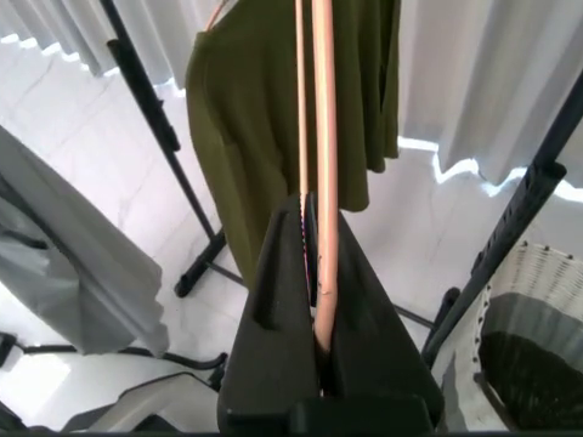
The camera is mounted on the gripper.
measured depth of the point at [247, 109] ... 0.438 m
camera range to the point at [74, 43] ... 1.910 m
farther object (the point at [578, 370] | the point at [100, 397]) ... The point at [100, 397]
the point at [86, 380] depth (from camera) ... 1.092 m
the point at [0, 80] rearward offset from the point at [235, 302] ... 0.903 m
